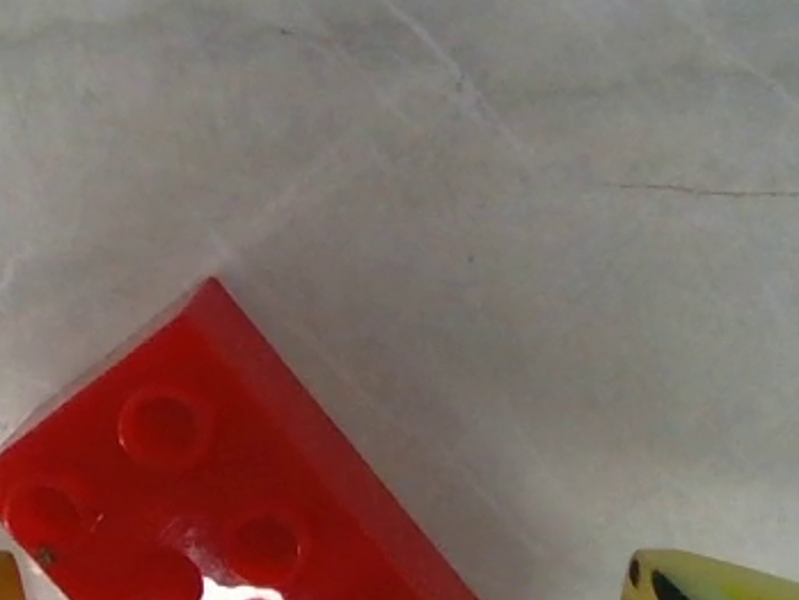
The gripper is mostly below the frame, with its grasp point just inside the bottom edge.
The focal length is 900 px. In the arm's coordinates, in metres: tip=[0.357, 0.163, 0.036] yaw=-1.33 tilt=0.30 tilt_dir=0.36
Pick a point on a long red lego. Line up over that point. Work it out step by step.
Long red lego: at (262, 589)
Going straight down, the gripper lands at: (322, 589)
Error right in the image ≈ -0.006 m
Error up in the image ≈ 0.000 m
Image right, in the arm's axes = (cos(yaw), sin(yaw)) = (cos(-1.33), sin(-1.33)) = (0.238, -0.971)
Image up, in the arm's axes = (-sin(yaw), cos(yaw)) = (0.971, 0.238)
Move = error right * image right + error up * image up = -0.006 * (0.238, -0.971) + 0.000 * (0.971, 0.238) = (-0.001, 0.006) m
Target = tip + move = (0.357, 0.163) + (-0.001, 0.006) = (0.356, 0.169) m
Length of the move = sqrt((-0.001)^2 + 0.006^2) = 0.006 m
Already lined up (within 0.02 m)? 0.006 < 0.02, so yes
